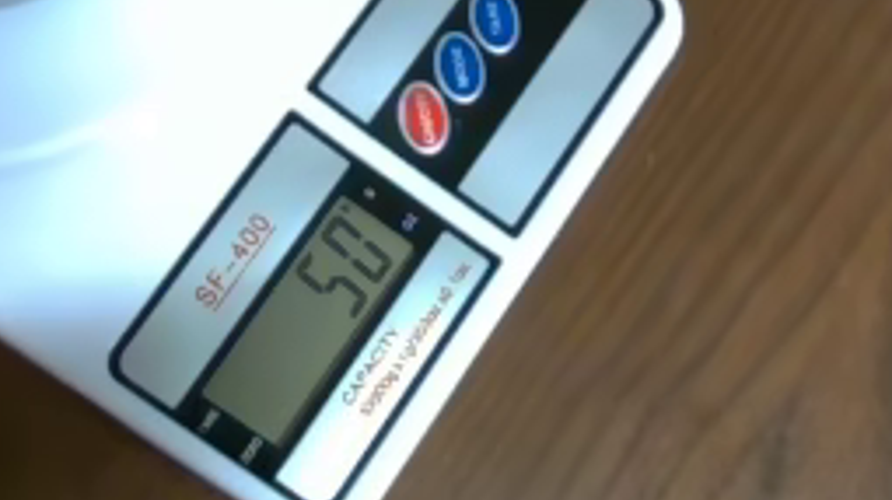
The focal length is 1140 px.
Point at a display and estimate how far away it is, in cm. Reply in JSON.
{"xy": [334, 288], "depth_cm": 23.7}
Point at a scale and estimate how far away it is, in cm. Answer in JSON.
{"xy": [225, 166], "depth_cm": 23.6}
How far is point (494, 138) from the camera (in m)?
0.248
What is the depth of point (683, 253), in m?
0.264
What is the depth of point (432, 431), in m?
0.250
